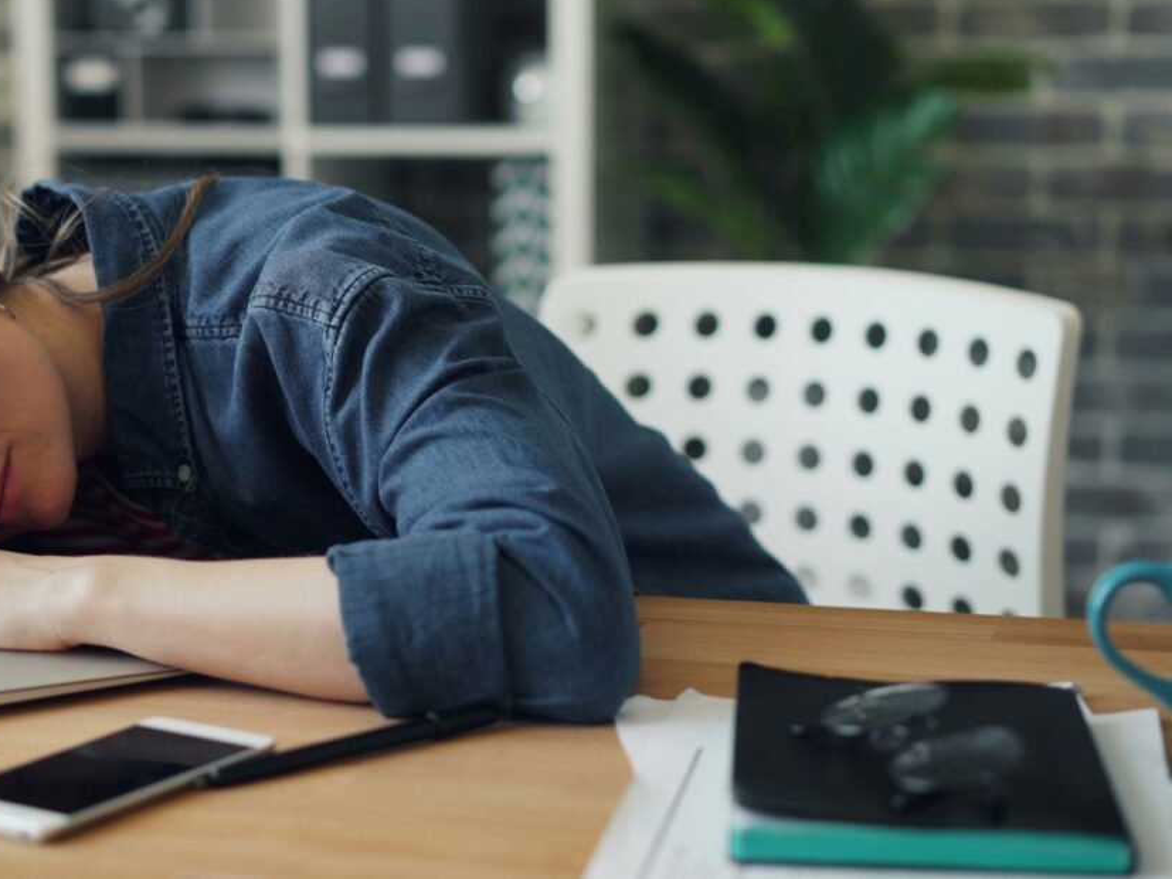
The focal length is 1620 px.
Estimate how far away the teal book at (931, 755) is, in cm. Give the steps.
Edge pixels: (730, 770), (1114, 785)
True span across the line of sight ≈ 15.8 cm
Span in the image = √((1114 - 730)² + (785 - 770)²) = 384 px
Depth = focal length × true span / span in the image = 1620 × 15.8 / 384 = 66.7 cm
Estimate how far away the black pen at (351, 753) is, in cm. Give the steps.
Edge pixels: (203, 781), (501, 711)
True span across the line of sight ≈ 14.9 cm
Span in the image = √((501 - 203)² + (781 - 711)²) = 306 px
Depth = focal length × true span / span in the image = 1620 × 14.9 / 306 = 78.9 cm
